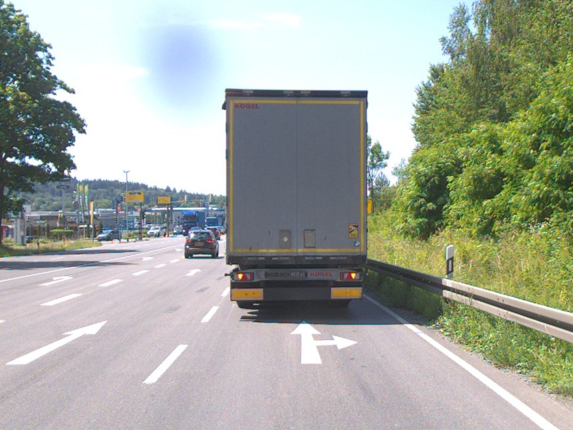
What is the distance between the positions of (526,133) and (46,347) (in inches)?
640

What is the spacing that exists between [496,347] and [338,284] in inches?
231

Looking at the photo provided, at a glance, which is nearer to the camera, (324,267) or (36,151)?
(324,267)

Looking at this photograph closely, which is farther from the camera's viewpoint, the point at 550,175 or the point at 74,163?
the point at 74,163

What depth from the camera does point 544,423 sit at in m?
6.72

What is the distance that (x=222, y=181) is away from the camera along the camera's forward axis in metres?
14.9

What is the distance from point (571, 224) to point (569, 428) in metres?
14.5

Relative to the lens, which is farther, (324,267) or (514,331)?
(324,267)

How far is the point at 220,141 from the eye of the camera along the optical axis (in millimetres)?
15076

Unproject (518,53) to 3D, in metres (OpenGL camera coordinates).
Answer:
(8.77, 5.81, -31.54)

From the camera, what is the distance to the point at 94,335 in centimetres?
1317

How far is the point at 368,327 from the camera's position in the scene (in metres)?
14.7

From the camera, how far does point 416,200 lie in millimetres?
37107

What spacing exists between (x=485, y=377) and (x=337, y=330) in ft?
15.4

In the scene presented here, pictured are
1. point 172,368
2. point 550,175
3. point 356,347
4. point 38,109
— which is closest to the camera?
point 172,368

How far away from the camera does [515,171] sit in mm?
26782

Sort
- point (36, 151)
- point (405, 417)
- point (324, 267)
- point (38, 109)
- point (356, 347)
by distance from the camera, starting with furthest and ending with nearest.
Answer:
point (36, 151) > point (38, 109) > point (324, 267) > point (356, 347) > point (405, 417)

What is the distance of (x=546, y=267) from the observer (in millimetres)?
17439

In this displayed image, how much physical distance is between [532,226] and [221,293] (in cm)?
918

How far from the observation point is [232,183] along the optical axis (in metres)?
15.1

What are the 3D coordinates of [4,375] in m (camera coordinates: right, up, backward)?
(-3.08, -1.68, -9.39)

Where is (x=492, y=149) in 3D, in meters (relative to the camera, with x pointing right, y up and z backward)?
(7.22, 2.17, -29.21)

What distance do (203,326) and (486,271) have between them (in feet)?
35.1
